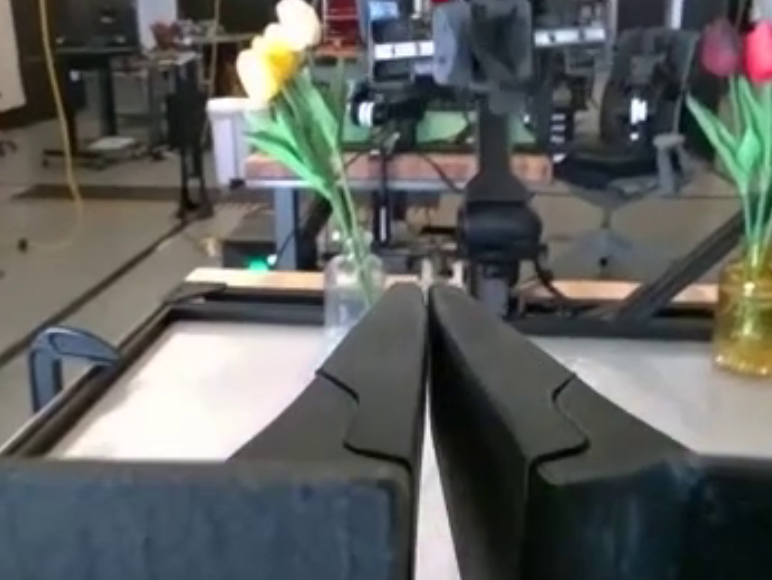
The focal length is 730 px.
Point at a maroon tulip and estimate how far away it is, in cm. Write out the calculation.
Location: (719, 54)
Edges: (716, 21), (722, 77)
Size in the image = √((722 - 716)² + (77 - 21)²) = 56 px
Real size ≈ 4.7 cm
Distance = focal length × real size / size in the image = 730 × 4.7 / 56 = 61.3 cm
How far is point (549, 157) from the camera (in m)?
1.903
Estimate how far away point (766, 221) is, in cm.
67.1
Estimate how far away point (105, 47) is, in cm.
539.8
